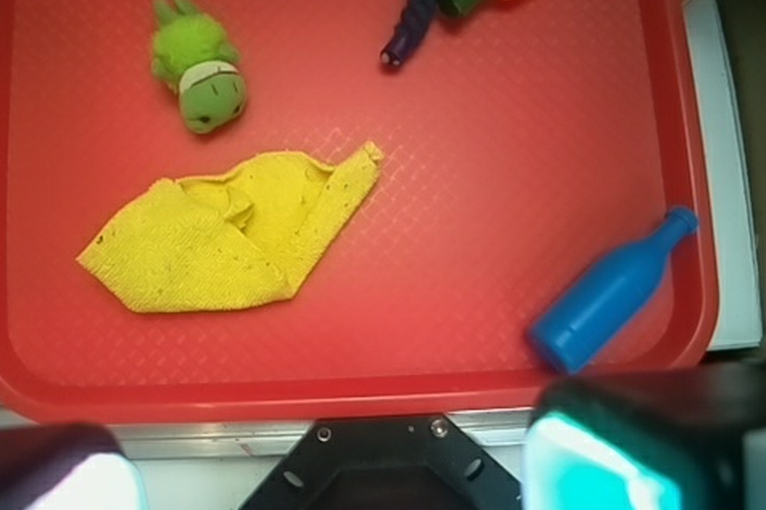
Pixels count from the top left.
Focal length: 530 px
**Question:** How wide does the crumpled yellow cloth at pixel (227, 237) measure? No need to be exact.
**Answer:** 3 inches

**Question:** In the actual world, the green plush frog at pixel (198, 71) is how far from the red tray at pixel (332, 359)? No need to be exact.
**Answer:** 7 inches

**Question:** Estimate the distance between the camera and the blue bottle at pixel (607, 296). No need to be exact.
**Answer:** 11 inches

